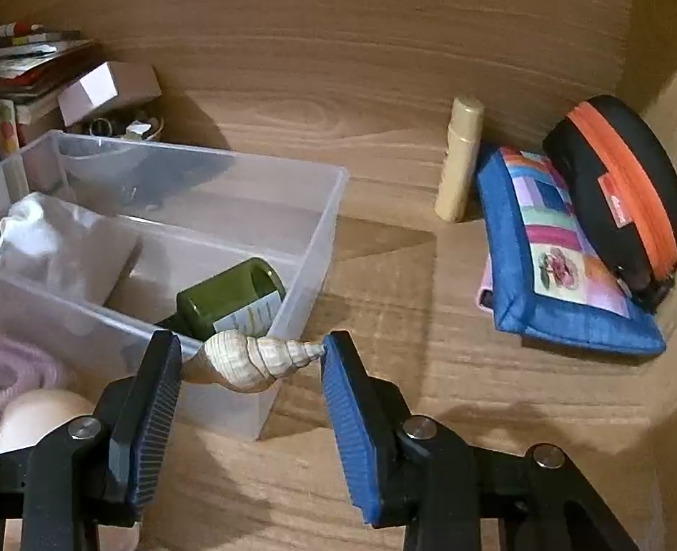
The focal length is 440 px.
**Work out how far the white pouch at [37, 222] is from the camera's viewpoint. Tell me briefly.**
About 8.7 inches.

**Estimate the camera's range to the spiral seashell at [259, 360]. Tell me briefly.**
Somewhere near 4.8 inches.

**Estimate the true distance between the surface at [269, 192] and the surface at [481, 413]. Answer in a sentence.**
That's roughly 7.7 inches.

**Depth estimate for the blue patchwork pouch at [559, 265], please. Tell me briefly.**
9.3 inches, roughly.

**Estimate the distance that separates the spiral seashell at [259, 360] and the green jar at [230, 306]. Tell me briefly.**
Approximately 4.4 inches.

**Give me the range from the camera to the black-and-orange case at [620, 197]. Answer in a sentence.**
It's 8.6 inches away.

